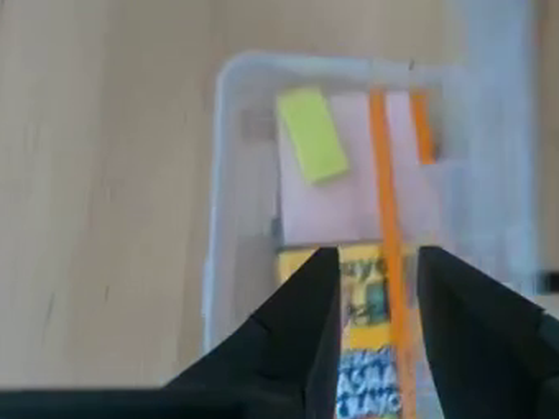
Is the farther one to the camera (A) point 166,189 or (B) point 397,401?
(A) point 166,189

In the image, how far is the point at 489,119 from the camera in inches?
10.97

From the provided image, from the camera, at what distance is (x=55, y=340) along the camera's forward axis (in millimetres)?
255

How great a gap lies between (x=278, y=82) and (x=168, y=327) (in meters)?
0.132

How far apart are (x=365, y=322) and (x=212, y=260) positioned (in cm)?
8.1

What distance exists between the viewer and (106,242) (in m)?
0.260

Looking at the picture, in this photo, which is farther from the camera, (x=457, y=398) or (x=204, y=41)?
(x=204, y=41)

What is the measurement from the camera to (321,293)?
8.1cm

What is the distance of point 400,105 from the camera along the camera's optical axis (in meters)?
0.275

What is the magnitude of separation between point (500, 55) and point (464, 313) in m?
0.249

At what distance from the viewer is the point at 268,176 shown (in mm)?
268

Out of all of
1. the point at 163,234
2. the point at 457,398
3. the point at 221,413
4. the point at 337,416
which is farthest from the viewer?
the point at 163,234

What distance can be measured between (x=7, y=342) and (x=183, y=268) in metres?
0.083

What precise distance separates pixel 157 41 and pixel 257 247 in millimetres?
115

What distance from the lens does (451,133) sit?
0.906ft

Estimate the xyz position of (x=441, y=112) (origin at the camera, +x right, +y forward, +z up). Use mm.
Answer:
(87, 277, 52)

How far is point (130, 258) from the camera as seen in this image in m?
0.261

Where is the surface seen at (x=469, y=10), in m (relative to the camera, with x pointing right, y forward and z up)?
(0.106, 0.282, 0.111)

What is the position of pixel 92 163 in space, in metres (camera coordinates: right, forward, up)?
(-0.088, 0.263, 0.022)

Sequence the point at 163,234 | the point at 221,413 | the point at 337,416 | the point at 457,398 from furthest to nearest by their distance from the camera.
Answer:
the point at 163,234 → the point at 337,416 → the point at 457,398 → the point at 221,413

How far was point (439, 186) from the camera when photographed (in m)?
0.273

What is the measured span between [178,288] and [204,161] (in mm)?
62
